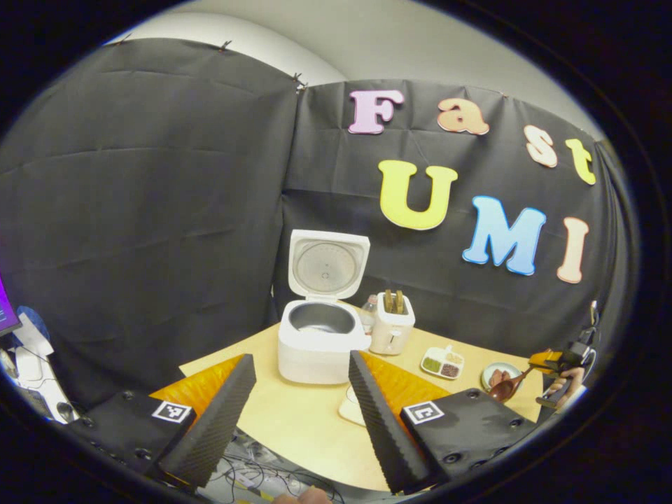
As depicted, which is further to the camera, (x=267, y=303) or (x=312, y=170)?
(x=267, y=303)

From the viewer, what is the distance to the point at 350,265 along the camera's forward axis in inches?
29.84

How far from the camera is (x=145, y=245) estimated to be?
0.617 metres

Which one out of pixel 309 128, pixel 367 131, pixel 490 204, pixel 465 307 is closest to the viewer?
pixel 490 204

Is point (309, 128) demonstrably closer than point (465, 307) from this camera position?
No

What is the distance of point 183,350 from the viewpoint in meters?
0.803

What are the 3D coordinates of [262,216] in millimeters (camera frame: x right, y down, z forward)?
(-383, -215, 1120)

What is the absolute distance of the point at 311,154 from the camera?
3.725 ft

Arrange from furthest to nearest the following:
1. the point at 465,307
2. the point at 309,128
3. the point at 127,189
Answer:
the point at 309,128 → the point at 465,307 → the point at 127,189

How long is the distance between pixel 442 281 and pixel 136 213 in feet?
4.223

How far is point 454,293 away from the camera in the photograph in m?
0.893

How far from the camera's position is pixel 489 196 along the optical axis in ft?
2.513

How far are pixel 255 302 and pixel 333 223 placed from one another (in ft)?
2.199

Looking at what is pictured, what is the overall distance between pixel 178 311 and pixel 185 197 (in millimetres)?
573

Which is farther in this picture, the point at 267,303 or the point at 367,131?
the point at 267,303

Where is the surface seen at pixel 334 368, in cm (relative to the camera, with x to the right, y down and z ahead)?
(0.8, 35.9, 53.3)

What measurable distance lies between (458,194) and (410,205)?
0.766 feet

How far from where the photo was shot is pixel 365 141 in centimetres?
99.4

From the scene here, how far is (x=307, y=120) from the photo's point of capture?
1121mm

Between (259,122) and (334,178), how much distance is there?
53.4 cm

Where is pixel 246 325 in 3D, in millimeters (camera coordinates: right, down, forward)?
(-510, 486, 1154)

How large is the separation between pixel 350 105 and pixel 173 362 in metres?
1.813

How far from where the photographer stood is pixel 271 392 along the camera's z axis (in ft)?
1.665
